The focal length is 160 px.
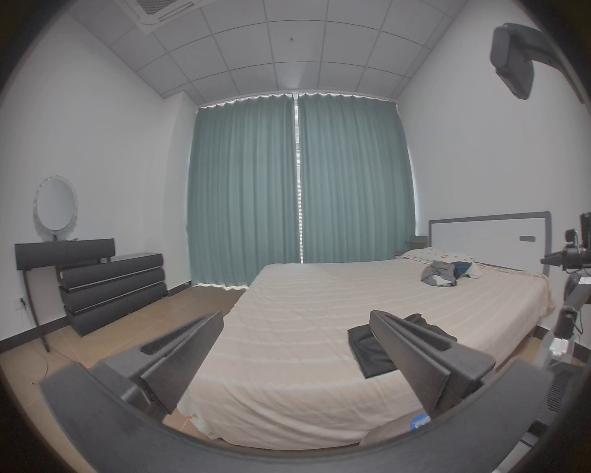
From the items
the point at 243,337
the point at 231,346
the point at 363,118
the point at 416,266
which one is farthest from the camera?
the point at 363,118

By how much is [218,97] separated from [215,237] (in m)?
2.235

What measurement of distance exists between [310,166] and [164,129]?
213.8 centimetres

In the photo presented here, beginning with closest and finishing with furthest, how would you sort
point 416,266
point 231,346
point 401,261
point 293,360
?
point 293,360 < point 231,346 < point 416,266 < point 401,261

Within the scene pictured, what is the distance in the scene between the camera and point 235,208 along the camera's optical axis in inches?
80.88

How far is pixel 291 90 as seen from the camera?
1.897 m

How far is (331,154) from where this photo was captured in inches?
78.08

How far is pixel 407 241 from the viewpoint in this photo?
2027 millimetres

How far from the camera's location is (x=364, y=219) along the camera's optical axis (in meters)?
2.009

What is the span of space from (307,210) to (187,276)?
195.7 centimetres

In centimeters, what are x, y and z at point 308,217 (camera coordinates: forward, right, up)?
(203.0, 17.5, 24.2)

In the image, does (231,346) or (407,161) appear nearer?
(231,346)

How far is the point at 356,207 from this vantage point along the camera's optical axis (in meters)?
2.004

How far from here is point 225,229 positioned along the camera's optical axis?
2.069m

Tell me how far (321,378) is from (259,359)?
0.552ft

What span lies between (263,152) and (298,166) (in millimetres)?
533

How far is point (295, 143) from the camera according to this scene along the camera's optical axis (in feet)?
6.517

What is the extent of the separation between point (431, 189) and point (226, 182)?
2723 mm

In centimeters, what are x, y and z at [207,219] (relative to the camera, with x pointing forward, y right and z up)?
(206.9, -122.4, 23.5)

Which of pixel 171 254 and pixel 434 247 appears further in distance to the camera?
pixel 171 254

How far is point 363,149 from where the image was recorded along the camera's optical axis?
196.4 centimetres

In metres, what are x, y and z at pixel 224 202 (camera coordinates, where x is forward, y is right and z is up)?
(2.057, -0.962, 0.461)

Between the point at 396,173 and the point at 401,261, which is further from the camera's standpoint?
the point at 396,173
